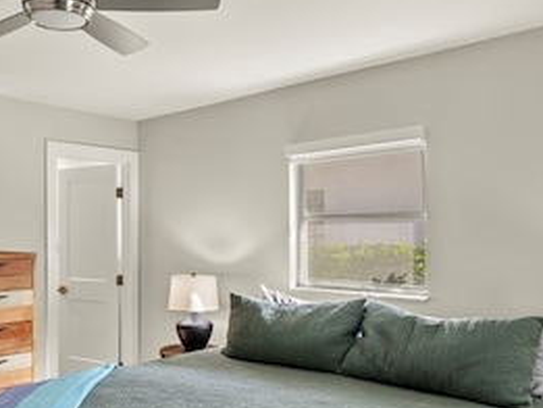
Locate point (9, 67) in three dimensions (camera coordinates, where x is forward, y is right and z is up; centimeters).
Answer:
(334, -162, 83)

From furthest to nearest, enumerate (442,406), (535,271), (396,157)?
(396,157), (535,271), (442,406)

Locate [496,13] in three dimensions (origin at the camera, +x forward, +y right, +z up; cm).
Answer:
(293, 101, 88)

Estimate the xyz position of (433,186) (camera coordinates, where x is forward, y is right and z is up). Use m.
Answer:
(3.48, 0.89, 0.09)

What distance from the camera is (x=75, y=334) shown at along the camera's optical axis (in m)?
4.84

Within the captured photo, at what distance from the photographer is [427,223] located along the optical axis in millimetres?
3507

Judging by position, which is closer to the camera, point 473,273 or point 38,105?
point 473,273

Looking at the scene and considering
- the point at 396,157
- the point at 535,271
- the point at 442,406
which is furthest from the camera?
the point at 396,157

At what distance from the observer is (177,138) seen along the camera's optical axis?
470cm

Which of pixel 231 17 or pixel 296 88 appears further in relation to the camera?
pixel 296 88

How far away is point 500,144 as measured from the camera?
3.26 m

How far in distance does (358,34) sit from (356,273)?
5.08 feet

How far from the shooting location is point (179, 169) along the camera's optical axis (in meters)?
4.67

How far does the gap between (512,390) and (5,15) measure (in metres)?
2.77

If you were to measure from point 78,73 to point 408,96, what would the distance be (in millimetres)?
2027

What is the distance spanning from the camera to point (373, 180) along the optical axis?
3.86 meters

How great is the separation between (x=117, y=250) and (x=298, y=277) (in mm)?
1659

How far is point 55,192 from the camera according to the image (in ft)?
14.0

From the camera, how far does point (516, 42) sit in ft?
10.6

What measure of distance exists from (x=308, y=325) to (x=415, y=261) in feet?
2.85

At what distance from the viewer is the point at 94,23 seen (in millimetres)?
2098

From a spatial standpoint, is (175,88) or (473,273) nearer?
(473,273)

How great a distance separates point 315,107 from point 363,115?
0.36 meters
